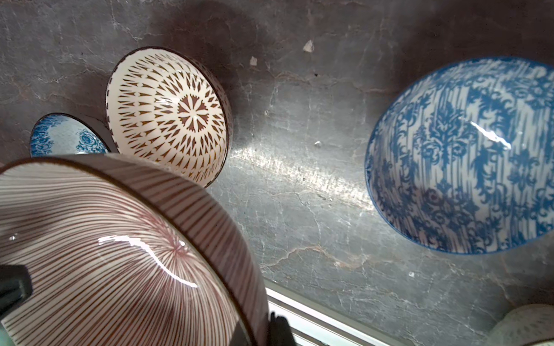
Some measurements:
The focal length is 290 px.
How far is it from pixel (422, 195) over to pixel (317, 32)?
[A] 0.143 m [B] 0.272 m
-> A
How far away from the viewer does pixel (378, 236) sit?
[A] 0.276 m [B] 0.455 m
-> A
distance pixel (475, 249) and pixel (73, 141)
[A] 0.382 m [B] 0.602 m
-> A
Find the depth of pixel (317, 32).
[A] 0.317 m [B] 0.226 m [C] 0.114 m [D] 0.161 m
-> B
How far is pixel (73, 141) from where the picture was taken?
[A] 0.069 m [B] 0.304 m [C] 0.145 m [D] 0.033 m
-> B
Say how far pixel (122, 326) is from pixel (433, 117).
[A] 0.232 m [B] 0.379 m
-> A
